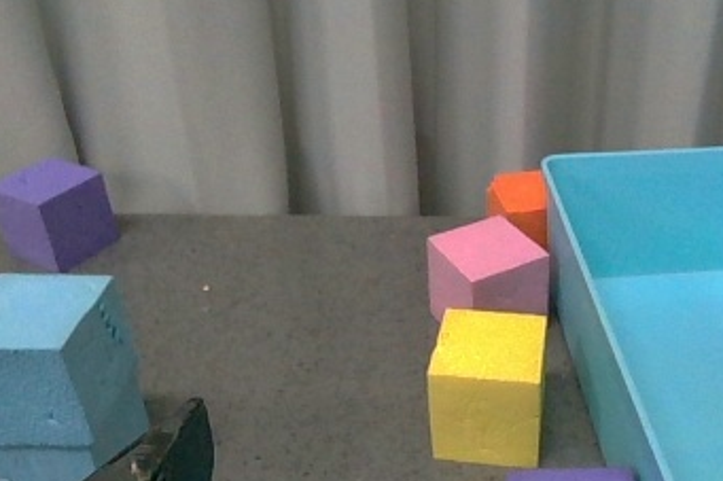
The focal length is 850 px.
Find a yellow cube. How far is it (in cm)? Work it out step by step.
Position in the image: (486, 369)
Endpoints: (480, 463), (491, 311)
Size in pixels = √((491 - 480)² + (463 - 311)²) = 152 px
Physical size ≈ 8.3 cm
Depth = focal length × physical size / size in pixels = 850 × 8.3 / 152 = 46.4 cm
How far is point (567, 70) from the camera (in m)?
0.695
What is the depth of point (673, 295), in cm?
60.5
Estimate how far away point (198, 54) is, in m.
0.639
